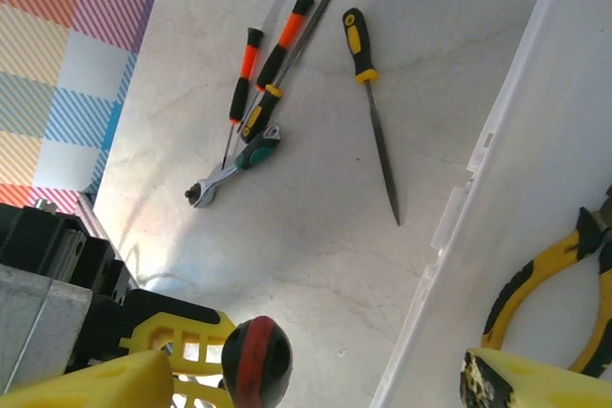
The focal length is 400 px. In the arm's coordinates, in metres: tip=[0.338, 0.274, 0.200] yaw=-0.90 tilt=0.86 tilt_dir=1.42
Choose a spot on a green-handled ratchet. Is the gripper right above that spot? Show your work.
Green-handled ratchet: pixel (233, 169)
Where the gripper would land: (503, 309)
Gap right in the picture ≈ -0.248 m
Gap up in the picture ≈ 0.128 m
Picture right, in the arm's axes = (cos(yaw), sin(yaw)) = (cos(-0.90), sin(-0.90)) = (0.622, -0.783)
Picture up, in the arm's axes = (-sin(yaw), cos(yaw)) = (0.783, 0.622)
Move = gap right × picture right + gap up × picture up = -0.248 × (0.622, -0.783) + 0.128 × (0.783, 0.622) = (-0.054, 0.274) m
New position = tip + move = (0.338, 0.274) + (-0.054, 0.274) = (0.284, 0.548) m
Length of the move = √((-0.054)² + 0.274²) = 0.279 m
Lined up (within 0.02 m)? 0.279 ≥ 0.02, so no
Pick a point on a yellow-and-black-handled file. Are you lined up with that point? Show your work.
Yellow-and-black-handled file: pixel (370, 98)
Where the gripper would land: (503, 309)
Gap right in the picture ≈ -0.087 m
Gap up in the picture ≈ 0.156 m
Picture right, in the arm's axes = (cos(yaw), sin(yaw)) = (cos(-0.90), sin(-0.90)) = (0.622, -0.783)
Picture up, in the arm's axes = (-sin(yaw), cos(yaw)) = (0.783, 0.622)
Move = gap right × picture right + gap up × picture up = -0.087 × (0.622, -0.783) + 0.156 × (0.783, 0.622) = (0.068, 0.165) m
New position = tip + move = (0.338, 0.274) + (0.068, 0.165) = (0.406, 0.439) m
Length of the move = √(0.068² + 0.165²) = 0.178 m
Lined up (within 0.02 m)? 0.178 ≥ 0.02, so no
